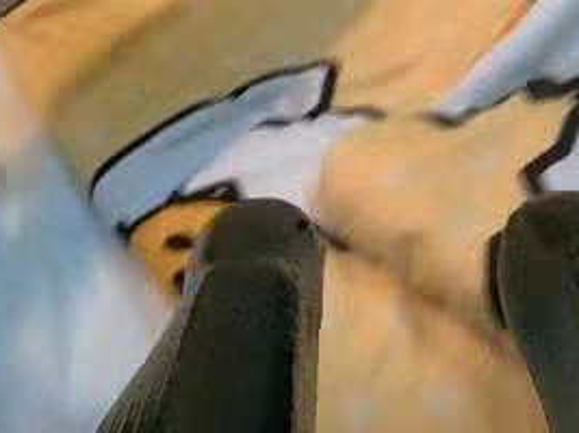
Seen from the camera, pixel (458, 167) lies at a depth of 28 centimetres.
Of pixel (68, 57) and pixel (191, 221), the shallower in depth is pixel (191, 221).
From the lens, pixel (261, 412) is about 6 centimetres away.
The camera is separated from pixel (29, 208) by 36 centimetres.
